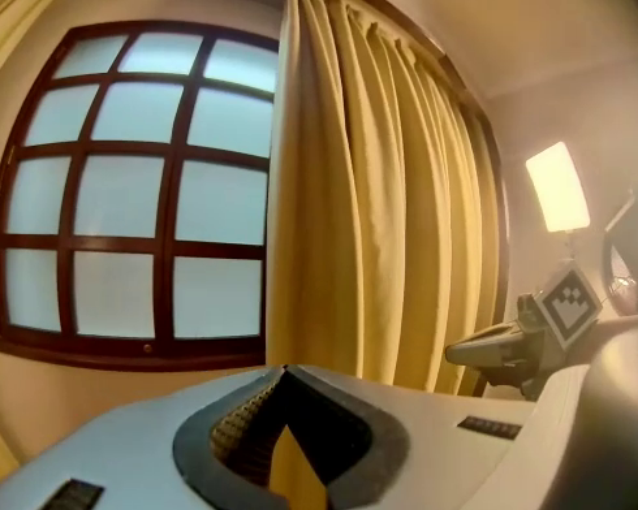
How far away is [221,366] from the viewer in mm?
440

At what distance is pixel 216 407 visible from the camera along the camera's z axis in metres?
0.054

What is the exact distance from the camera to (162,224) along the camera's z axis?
386mm

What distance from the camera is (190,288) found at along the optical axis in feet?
1.394

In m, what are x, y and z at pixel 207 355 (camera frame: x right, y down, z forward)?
(-0.291, 0.271, 0.430)

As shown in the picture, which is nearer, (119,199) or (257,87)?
(119,199)

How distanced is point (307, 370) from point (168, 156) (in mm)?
576

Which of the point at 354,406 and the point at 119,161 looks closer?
the point at 354,406

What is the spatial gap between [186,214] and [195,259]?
0.120 meters

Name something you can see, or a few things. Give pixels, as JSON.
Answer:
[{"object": "lit lamp", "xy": [557, 185]}, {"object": "window", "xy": [133, 198]}]

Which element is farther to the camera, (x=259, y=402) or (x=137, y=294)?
(x=137, y=294)

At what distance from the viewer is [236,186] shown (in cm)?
49.1

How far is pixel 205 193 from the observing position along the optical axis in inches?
17.61

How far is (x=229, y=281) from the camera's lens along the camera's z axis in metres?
0.480

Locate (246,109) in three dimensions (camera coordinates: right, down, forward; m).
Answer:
(-0.204, -0.452, 0.503)

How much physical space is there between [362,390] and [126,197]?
590 mm

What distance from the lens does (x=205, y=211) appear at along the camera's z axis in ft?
1.468

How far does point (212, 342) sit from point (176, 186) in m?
0.425
